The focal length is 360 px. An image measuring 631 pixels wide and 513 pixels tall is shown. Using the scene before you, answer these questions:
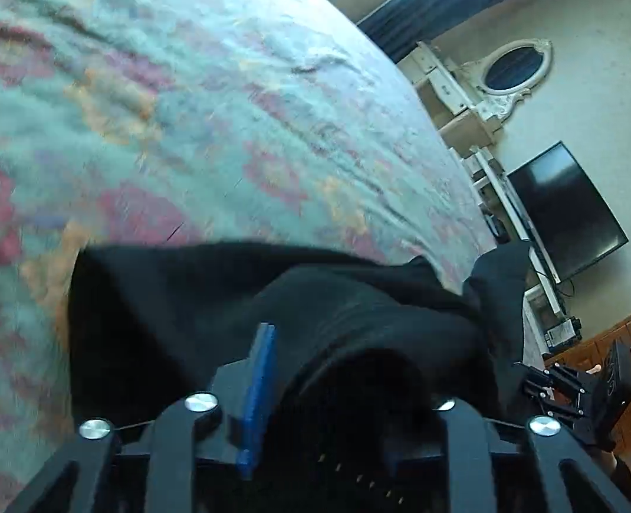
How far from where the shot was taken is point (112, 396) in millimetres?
128

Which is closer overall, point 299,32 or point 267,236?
point 267,236

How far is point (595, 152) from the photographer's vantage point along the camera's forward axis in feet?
6.196

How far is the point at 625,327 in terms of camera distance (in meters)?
1.293

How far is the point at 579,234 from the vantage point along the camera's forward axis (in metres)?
1.747

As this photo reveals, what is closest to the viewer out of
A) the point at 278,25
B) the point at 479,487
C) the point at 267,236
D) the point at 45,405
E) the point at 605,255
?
the point at 479,487

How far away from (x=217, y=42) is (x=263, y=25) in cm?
20.4

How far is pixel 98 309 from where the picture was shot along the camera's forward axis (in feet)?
0.453

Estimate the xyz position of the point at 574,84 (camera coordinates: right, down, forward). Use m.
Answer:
(2.044, -1.335, 2.078)

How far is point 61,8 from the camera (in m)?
0.192

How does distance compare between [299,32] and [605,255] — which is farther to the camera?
[605,255]

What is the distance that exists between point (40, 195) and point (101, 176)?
0.139 ft

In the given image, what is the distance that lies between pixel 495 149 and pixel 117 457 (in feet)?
9.856

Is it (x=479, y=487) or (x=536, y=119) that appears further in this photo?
(x=536, y=119)

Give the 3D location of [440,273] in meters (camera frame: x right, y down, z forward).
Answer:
(0.195, 0.028, 0.543)

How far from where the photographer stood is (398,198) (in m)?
0.562

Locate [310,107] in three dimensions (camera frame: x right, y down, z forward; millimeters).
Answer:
(-7, -206, 471)

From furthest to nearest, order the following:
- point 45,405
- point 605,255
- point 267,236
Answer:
point 605,255 > point 267,236 > point 45,405

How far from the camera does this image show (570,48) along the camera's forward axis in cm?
211.4

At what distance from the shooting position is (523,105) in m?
2.409

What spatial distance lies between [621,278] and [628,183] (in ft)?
2.102

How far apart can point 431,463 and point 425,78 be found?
3.153 meters

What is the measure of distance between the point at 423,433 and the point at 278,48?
22.61 inches
